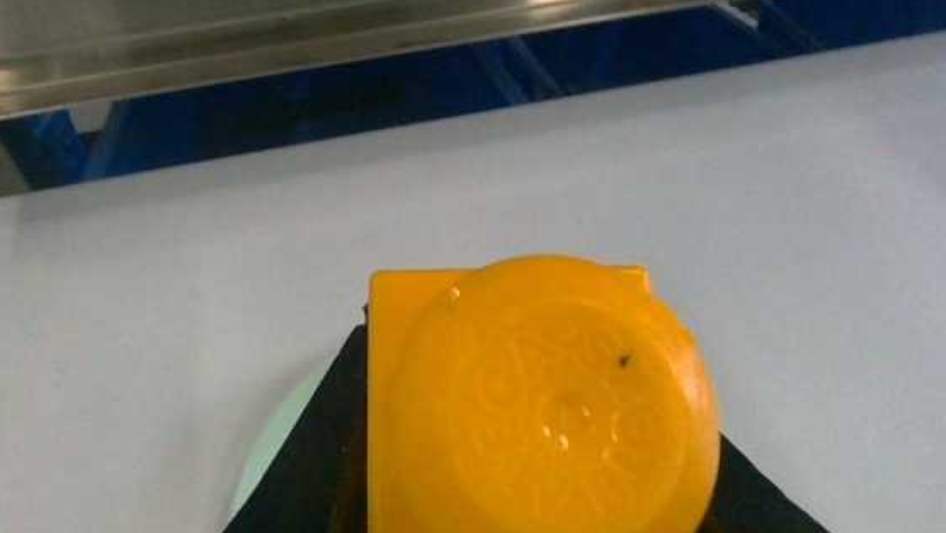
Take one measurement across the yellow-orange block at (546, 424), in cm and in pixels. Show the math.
Actual size ≈ 3.6 cm
Opposite edges: (368, 424), (718, 424)
Size in the image = 718 - 368 = 350 px
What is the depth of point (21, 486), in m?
0.298
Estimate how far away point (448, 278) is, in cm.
8.2
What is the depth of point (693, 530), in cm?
6.2
